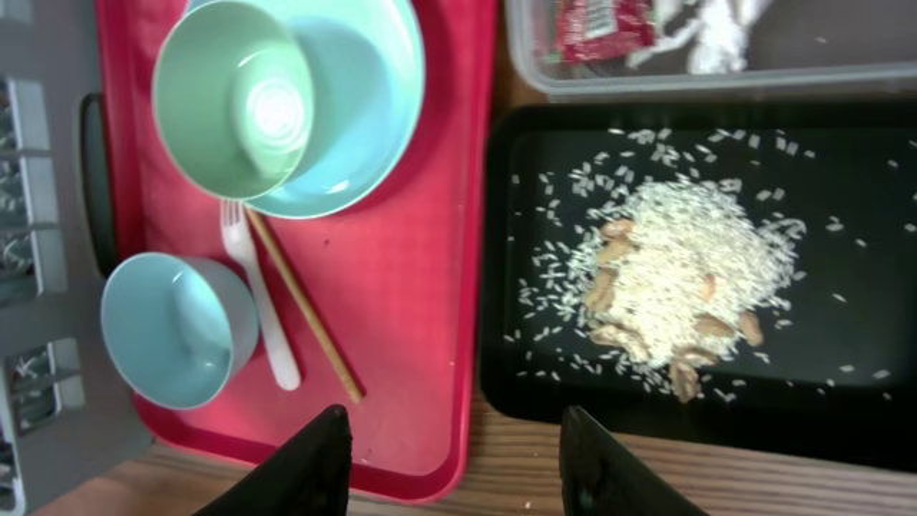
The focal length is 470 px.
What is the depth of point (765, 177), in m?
0.263
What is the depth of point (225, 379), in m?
0.331
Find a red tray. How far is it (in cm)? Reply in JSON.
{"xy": [383, 257], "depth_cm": 33.2}
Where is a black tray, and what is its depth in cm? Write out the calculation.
Pixel: (848, 424)
Opposite edges: (697, 105), (697, 442)
Span in the image = 442 - 105 = 337 px
Physical span ≈ 19.6 cm
Depth = focal length * physical span / span in the image = 470 * 19.6 / 337 = 27.3 cm
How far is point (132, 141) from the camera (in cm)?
36.6
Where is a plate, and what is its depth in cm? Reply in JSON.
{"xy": [358, 35], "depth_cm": 30.4}
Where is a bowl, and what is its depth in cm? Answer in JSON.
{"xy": [179, 316], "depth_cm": 38.6}
